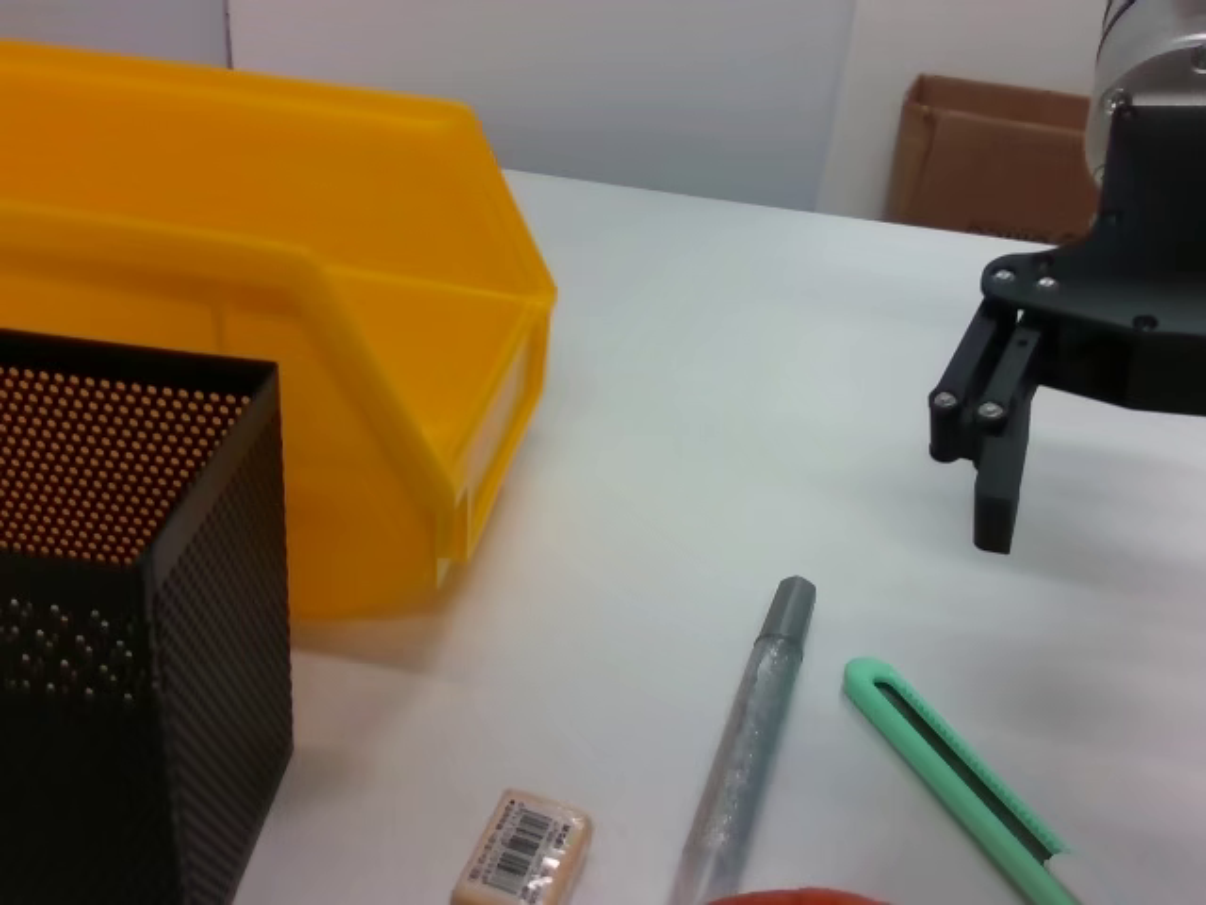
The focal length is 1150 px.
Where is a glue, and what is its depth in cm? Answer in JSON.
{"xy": [745, 753], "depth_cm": 28.9}
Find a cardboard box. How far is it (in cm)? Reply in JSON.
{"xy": [990, 163], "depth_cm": 231.3}
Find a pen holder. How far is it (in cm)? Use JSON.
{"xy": [130, 625], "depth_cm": 18.3}
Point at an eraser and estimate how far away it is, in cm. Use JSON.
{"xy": [524, 849], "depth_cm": 25.7}
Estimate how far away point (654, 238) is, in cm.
62.8
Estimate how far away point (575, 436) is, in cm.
44.0
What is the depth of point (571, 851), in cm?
25.8
